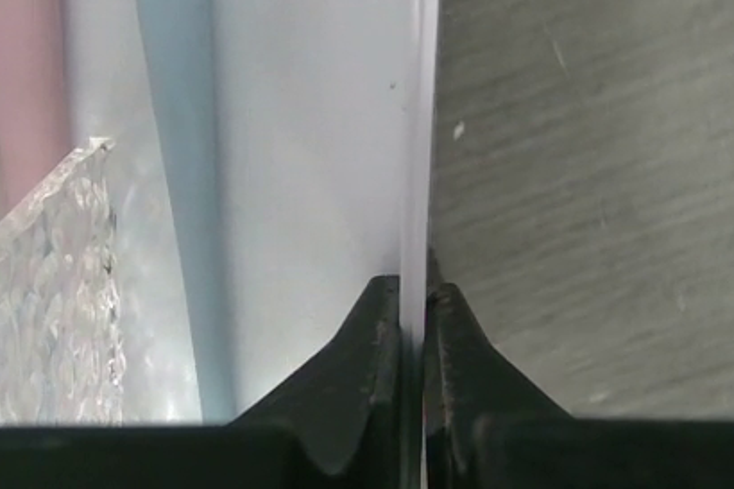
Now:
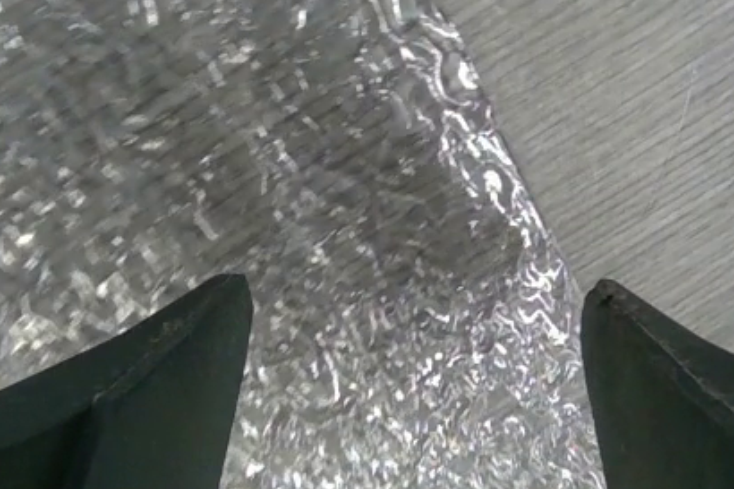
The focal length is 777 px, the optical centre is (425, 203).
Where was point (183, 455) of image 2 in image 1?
on the gripper
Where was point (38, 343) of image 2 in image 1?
out of view
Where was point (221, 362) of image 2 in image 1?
on the gripper
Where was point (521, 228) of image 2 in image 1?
out of view
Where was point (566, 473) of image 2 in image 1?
out of view
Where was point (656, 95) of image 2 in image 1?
out of view
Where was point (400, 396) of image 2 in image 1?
out of view
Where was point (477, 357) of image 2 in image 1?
out of view
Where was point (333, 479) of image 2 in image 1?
out of view
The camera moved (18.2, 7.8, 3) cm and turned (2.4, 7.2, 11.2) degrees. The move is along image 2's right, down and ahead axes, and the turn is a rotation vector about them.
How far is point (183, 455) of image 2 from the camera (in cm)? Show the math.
In image 1: it moves with the camera, so can't triangulate
Depth by eye: about 11.2 cm
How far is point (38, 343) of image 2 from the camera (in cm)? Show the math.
In image 1: out of view, so can't triangulate
Depth by eye: about 16.4 cm
